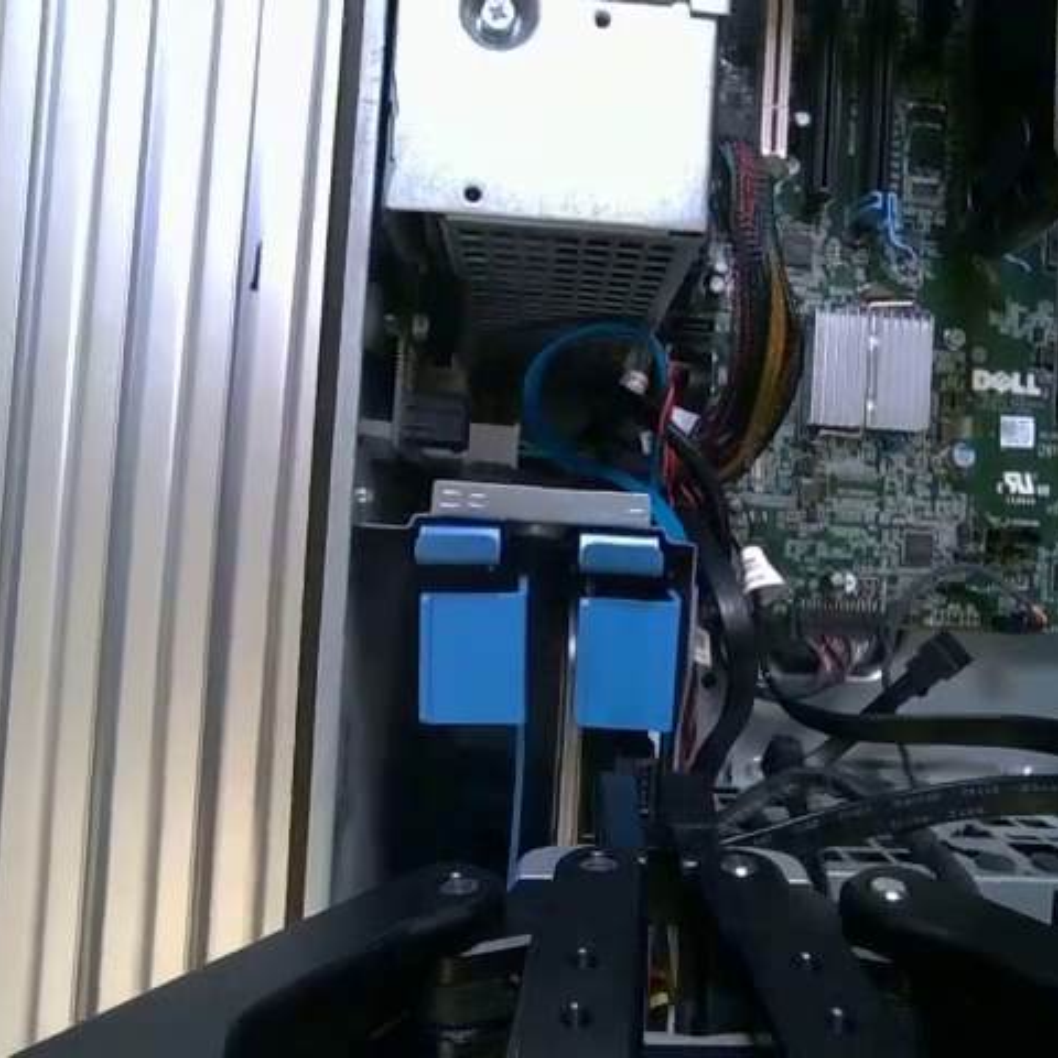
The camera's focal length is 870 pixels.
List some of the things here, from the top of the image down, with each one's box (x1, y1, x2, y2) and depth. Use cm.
- silver heatsink: [386, 0, 716, 333], 16.6 cm
- multicolored wire bundle: [699, 139, 802, 483], 24.4 cm
- blue cable: [851, 192, 917, 260], 30.5 cm
- silver heatsink: [807, 309, 935, 432], 30.8 cm
- blue cable: [522, 324, 685, 542], 23.8 cm
- black flat cable: [681, 514, 760, 778], 20.8 cm

